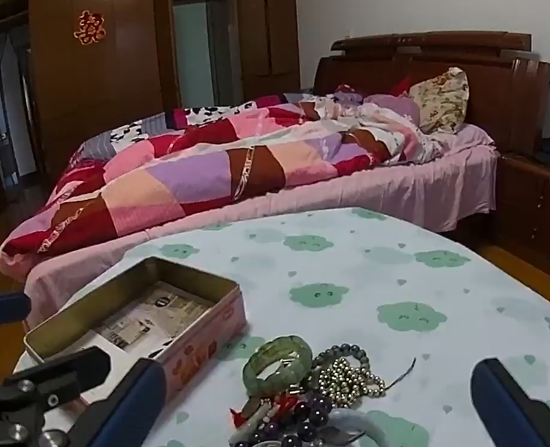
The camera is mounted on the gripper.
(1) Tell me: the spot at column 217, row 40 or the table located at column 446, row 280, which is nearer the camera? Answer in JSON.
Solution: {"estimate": "table located at column 446, row 280"}
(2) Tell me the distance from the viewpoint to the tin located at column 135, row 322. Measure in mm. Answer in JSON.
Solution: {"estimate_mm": 389}
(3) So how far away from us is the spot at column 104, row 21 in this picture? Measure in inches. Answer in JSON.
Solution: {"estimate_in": 106.5}
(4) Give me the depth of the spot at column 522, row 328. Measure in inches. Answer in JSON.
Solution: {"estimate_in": 11.3}
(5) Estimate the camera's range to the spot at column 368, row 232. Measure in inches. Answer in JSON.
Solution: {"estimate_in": 20.3}
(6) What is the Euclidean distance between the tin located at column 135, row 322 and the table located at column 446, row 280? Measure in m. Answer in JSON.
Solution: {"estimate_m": 0.362}
